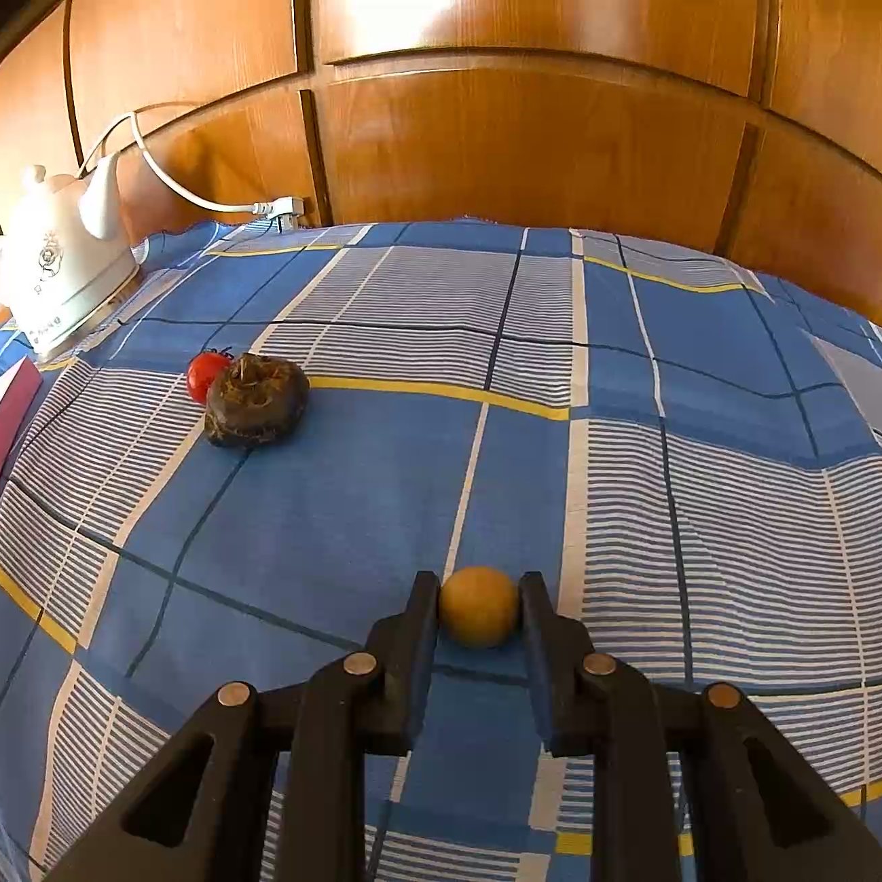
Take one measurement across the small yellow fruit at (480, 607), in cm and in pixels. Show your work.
Real size ≈ 2.3 cm
Edges: (480, 565), (480, 648)
Size in the image = 648 - 565 = 83 px
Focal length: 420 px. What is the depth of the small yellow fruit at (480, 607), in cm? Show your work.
Distance = focal length · real size / size in the image = 420 · 2.3 / 83 = 11.6 cm
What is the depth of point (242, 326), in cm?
21.6
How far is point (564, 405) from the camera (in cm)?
17.4
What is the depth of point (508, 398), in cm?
17.6
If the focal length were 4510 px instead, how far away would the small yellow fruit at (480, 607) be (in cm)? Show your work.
Distance = focal length · real size / size in the image = 4510 · 2.3 / 83 = 125.0 cm
